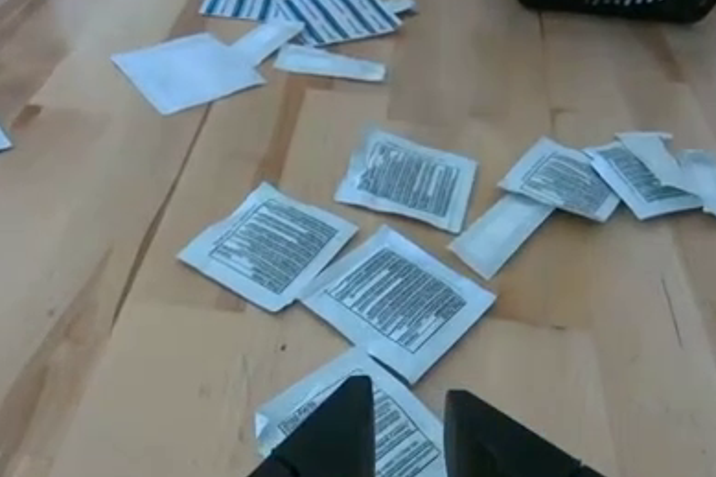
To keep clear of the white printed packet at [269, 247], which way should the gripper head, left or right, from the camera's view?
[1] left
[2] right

2

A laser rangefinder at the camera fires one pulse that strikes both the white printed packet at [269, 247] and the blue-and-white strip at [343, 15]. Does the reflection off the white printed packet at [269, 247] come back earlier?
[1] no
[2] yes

2

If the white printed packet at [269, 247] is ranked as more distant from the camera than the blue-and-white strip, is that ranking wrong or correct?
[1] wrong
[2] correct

1

